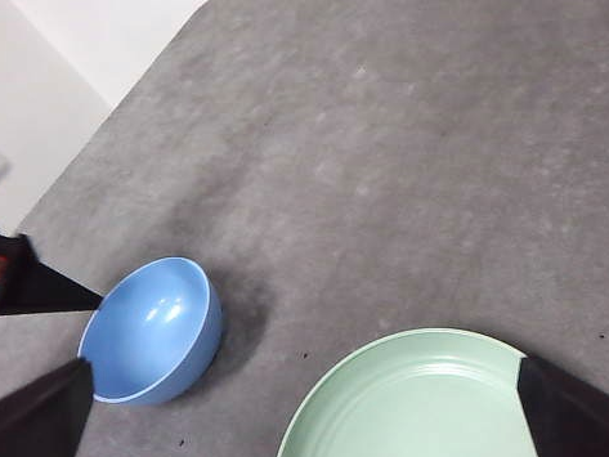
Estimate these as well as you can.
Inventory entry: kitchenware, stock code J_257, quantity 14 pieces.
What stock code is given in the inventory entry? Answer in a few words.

J_257

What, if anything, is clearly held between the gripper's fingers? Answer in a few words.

Nothing is clearly held.

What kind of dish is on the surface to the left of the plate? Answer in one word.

Bowl

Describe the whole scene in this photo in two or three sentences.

A blue bowl and a pale green plate are on a mottled grey surface, with a white area beyond it at the upper left. Both dishes look empty, and the plate is cut off by the bottom of the photo. Dark parts, probably of the gripper, show at the left and right edges.

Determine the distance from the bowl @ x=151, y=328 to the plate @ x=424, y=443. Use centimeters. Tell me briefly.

Around 28 centimeters.

